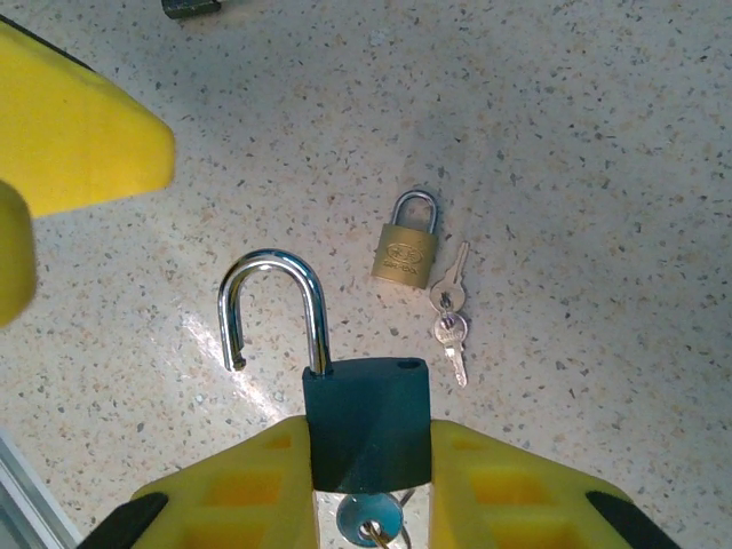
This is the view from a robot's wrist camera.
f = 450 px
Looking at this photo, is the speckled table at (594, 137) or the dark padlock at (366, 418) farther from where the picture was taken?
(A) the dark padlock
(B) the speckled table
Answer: (B) the speckled table
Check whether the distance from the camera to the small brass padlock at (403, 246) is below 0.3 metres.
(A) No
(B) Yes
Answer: (B) Yes
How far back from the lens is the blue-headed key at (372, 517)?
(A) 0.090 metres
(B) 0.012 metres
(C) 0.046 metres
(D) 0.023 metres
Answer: (A) 0.090 metres
